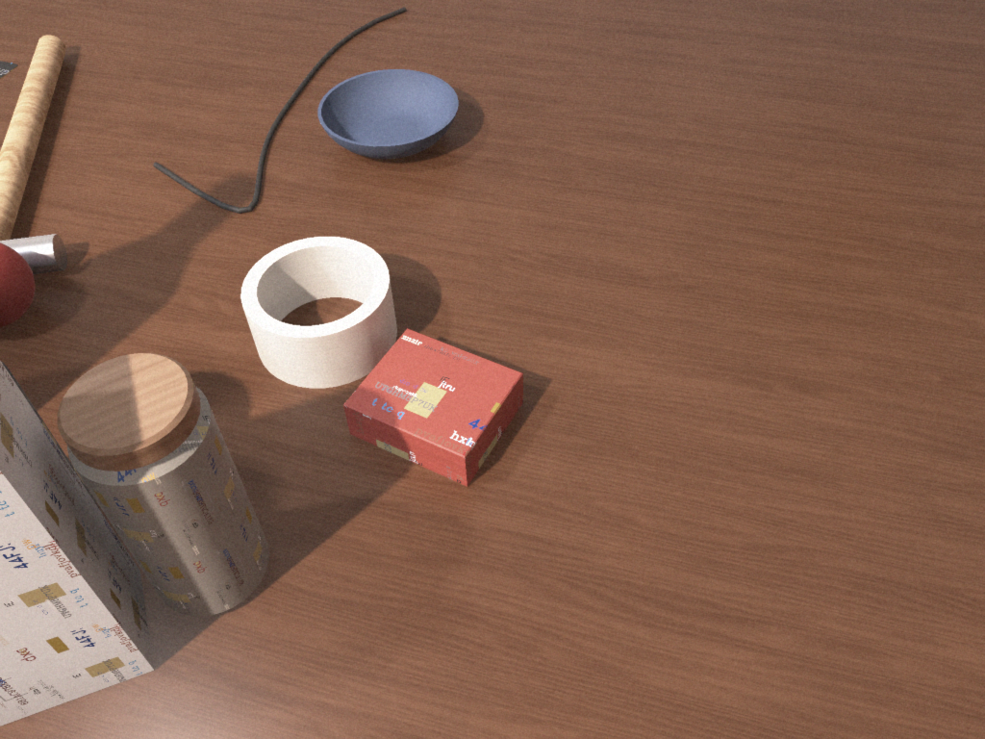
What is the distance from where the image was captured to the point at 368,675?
1.456 ft

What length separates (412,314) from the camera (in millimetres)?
616

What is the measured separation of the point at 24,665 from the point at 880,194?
65.6cm

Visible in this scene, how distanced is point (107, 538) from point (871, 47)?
792 mm

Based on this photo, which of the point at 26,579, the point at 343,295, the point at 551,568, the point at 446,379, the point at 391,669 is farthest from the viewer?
the point at 343,295

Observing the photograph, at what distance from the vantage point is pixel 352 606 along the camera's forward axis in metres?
0.469

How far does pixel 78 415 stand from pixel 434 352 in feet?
0.749

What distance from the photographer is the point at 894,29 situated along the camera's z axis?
86.3 cm

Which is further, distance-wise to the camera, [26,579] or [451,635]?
[451,635]

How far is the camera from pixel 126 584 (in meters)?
0.446

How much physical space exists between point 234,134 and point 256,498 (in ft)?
1.282

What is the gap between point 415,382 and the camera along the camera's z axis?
0.533 meters

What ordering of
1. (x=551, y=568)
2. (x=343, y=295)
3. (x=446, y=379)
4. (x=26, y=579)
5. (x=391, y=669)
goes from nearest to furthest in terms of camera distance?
(x=26, y=579) → (x=391, y=669) → (x=551, y=568) → (x=446, y=379) → (x=343, y=295)

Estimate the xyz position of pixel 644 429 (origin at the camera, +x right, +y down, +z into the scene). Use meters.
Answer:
(0.094, 0.037, 0.543)

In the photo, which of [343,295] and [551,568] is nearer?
[551,568]

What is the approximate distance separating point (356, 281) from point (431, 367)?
0.108 meters

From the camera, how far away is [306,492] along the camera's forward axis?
0.519 meters

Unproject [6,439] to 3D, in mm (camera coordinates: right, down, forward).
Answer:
(-185, 27, 333)

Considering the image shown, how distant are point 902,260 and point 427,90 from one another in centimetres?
41.5

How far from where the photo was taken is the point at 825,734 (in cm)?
41.9

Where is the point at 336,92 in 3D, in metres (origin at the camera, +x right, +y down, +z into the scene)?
(-0.135, -0.239, 0.758)

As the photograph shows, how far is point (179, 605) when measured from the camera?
455 mm

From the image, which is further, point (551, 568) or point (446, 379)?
point (446, 379)
